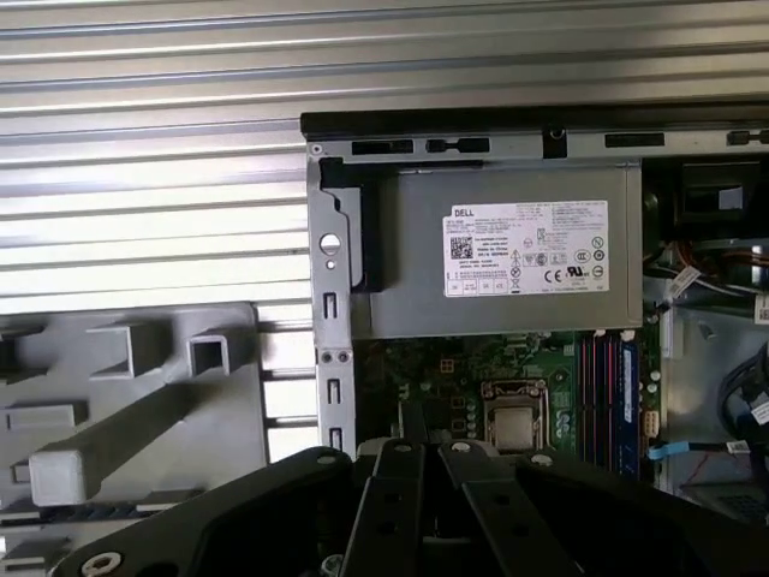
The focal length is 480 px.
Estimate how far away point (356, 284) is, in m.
0.210
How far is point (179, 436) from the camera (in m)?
0.379
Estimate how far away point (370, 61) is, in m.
0.362
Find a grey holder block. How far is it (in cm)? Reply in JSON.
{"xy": [145, 341], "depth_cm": 35.6}
